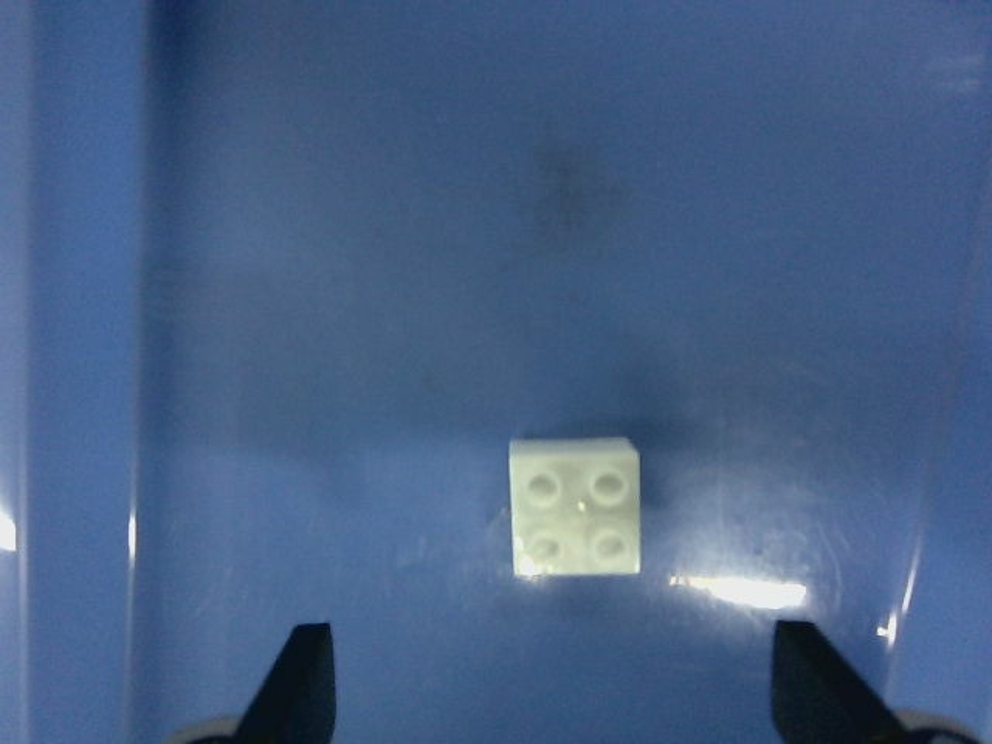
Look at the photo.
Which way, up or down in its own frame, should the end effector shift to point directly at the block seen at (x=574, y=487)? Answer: up
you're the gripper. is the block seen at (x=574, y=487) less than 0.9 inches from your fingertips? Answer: no
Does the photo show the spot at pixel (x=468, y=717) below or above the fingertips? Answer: below
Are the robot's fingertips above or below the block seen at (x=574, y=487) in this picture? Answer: below
